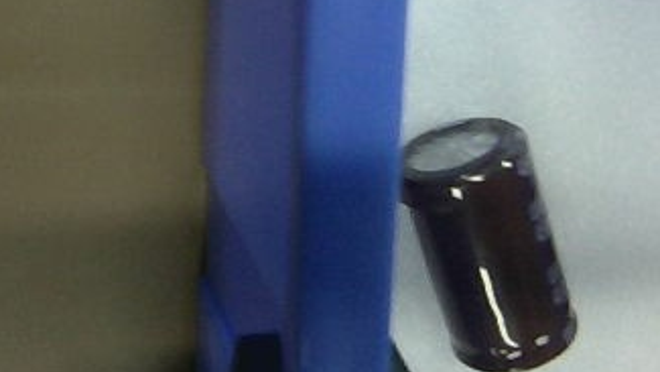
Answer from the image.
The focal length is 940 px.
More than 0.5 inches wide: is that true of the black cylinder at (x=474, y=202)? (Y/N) Y
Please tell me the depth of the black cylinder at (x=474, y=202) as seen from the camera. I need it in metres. 0.214 metres
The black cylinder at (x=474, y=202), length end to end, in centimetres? 6.0 centimetres
